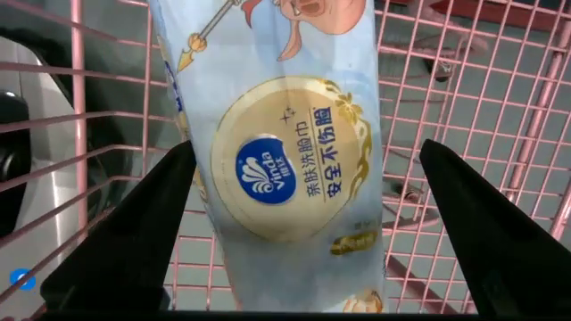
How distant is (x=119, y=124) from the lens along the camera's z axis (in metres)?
0.770

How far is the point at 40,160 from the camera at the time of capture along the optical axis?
1.801 feet

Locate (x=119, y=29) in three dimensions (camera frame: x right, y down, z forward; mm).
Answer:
(-397, -319, 699)

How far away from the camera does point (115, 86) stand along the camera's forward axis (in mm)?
742

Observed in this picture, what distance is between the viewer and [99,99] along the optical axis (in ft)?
2.451

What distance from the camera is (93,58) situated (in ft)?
2.353

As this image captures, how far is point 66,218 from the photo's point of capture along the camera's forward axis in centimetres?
58.7

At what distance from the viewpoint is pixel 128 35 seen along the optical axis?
703 millimetres

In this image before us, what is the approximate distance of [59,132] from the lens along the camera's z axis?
1.796ft

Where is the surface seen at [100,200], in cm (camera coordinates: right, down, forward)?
(-40.7, 8.5, 64.2)

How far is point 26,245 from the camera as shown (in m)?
0.586

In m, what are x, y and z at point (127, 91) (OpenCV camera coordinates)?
(-0.405, -0.182, 0.749)
